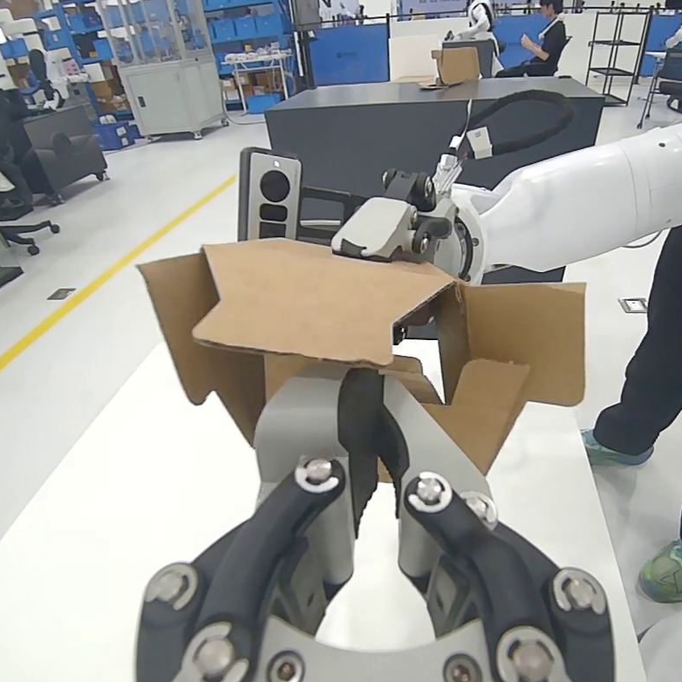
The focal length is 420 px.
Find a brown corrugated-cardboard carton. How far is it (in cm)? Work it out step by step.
Location: (246, 314)
Edge pixels: (162, 327), (584, 381)
Size in the image = √((584 − 162)² + (381 − 327)²) = 425 px
True size ≈ 12.0 cm
Depth = focal length × true size / size in the image = 420 × 12.0 / 425 = 11.9 cm
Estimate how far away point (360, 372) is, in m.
0.116
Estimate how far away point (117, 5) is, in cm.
419.5
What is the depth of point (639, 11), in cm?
444.8
